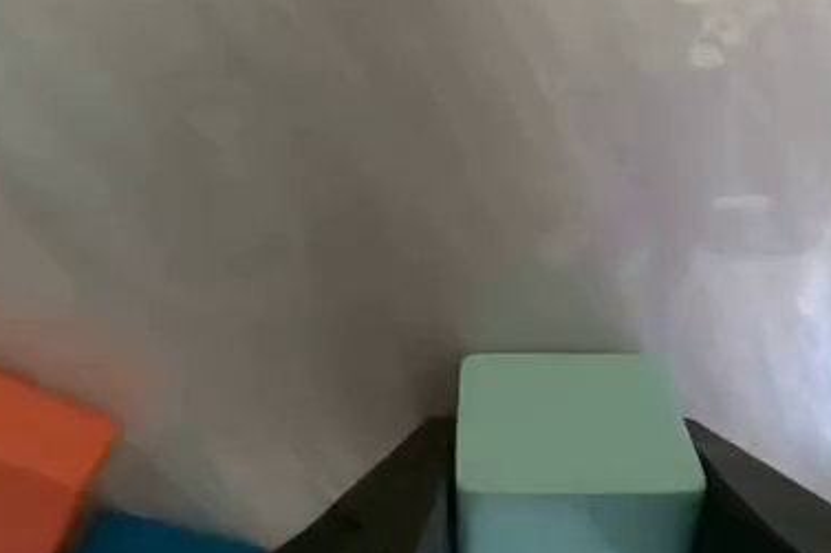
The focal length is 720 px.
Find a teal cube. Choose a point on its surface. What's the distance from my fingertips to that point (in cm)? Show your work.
Where the fingertips would meet: at (562, 447), depth ≈ 10.9 cm
Teal cube: at (578, 472), depth ≈ 8.5 cm
Forward = object depth − fingertip depth = 8.5 − 10.9 = -2.4 cm
Right of the fingertips ≈ 0.0 cm
Down from the fingertips ≈ -0.1 cm
Straight-line distance = √(forward² + right² + down²) = √((-2.4)² + 0.0² + (-0.1)²) = 2.4 cm
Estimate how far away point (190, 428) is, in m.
0.114
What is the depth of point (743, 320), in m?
0.106
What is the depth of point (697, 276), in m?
0.102
